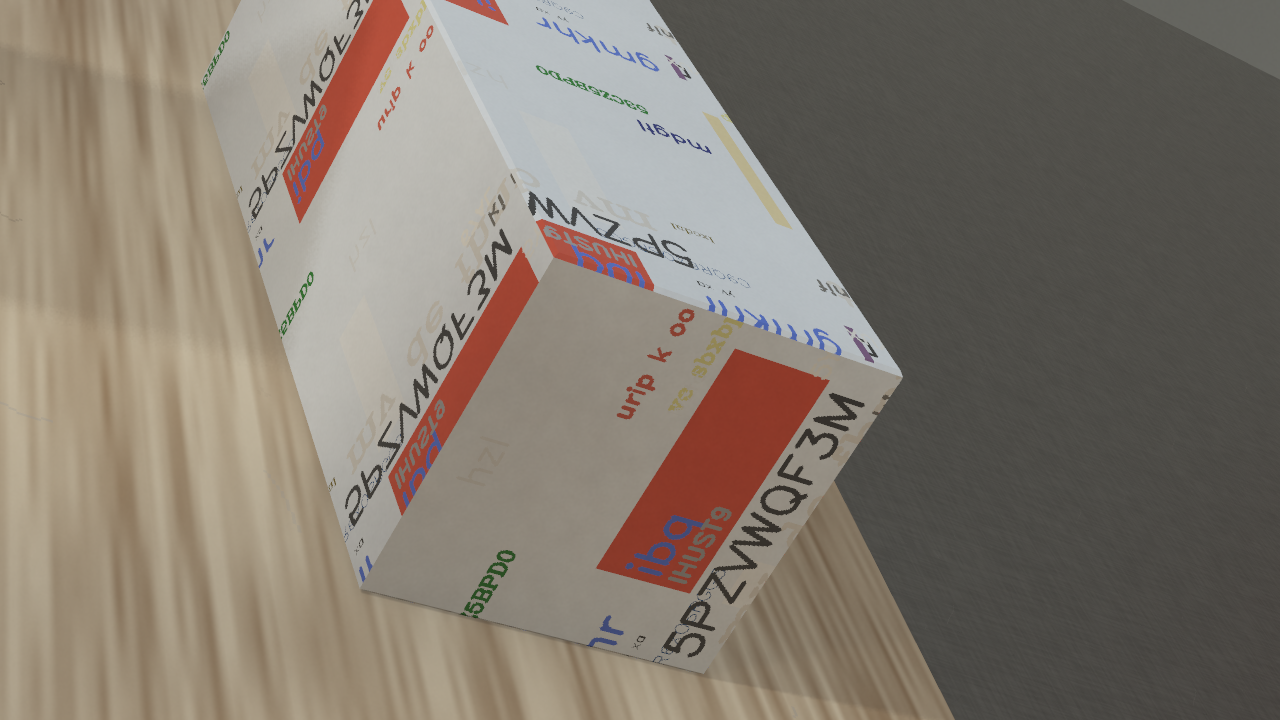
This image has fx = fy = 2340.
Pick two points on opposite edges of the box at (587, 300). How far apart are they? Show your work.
Real span ≈ 10.1 cm
Edges: (298, 391), (806, 232)
Span in the image = √((806 − 298)² + (391 − 232)²) = 532 px
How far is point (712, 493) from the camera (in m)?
0.41
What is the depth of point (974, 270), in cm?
317.7
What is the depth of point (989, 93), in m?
4.10
